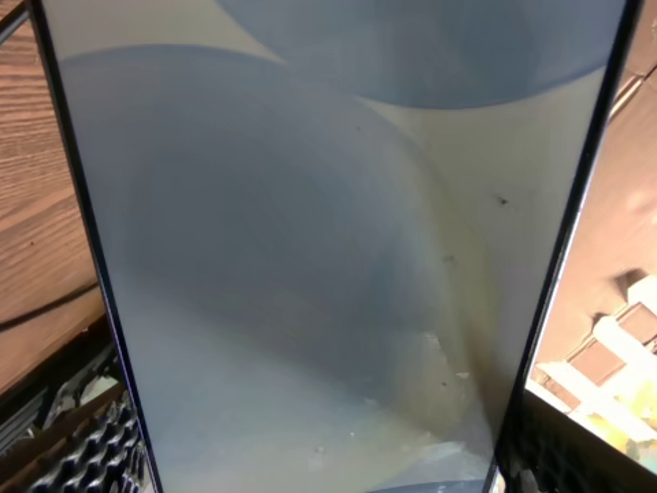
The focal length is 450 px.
what is distance between the surface at column 489, row 137 and the surface at column 80, row 444
=> about 7.6 cm
Say how much deeper the surface at column 43, row 160 sits than the surface at column 80, row 444.
=> about 15.4 cm
I want to know how far the surface at column 110, row 429 is from the camera.
=> about 7.6 cm
Find the depth of the surface at column 638, row 274.
=> about 86.8 cm
How much distance separates the camera from the surface at column 363, row 399?
=> about 8.4 cm
How far back from the lens is the surface at column 489, row 137?
=> about 6.2 cm
